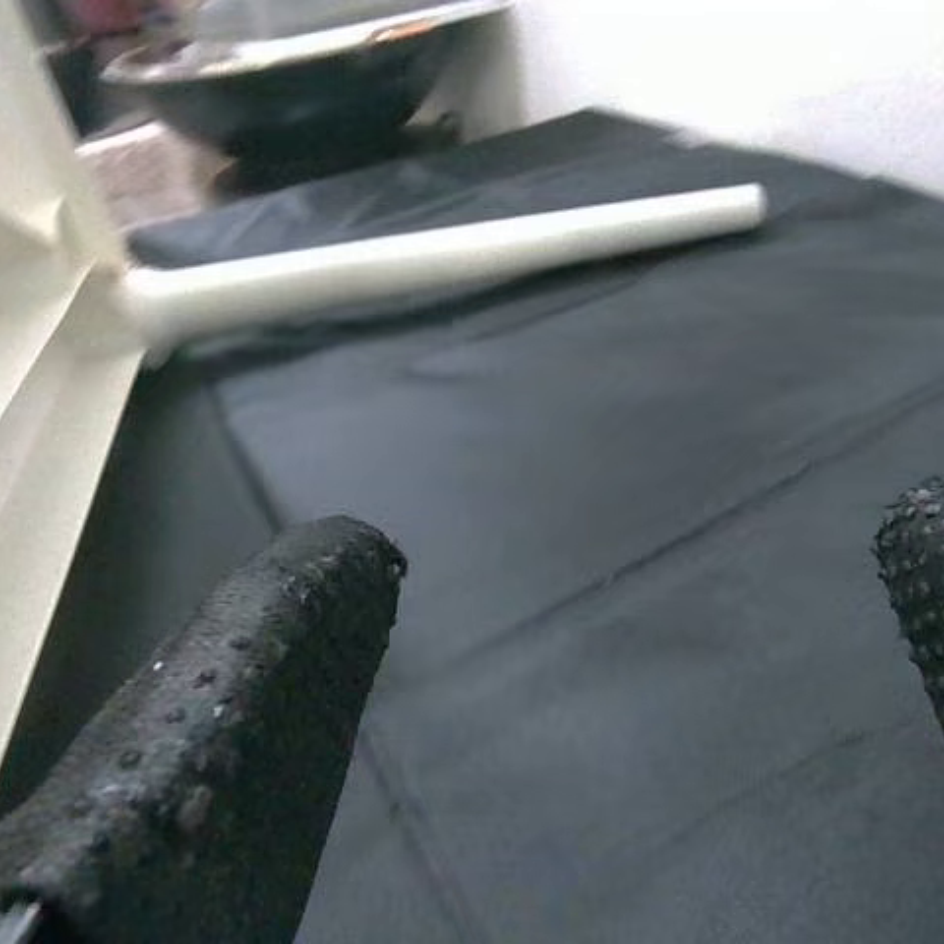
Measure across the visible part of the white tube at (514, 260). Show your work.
Physical span ≈ 38.7 cm
Opposite edges: (131, 313), (756, 227)
Apparent span = √((756 − 131)² + (313 − 227)²) = 631 px
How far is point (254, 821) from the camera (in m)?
0.063
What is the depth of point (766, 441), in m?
0.342
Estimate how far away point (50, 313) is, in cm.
37.1
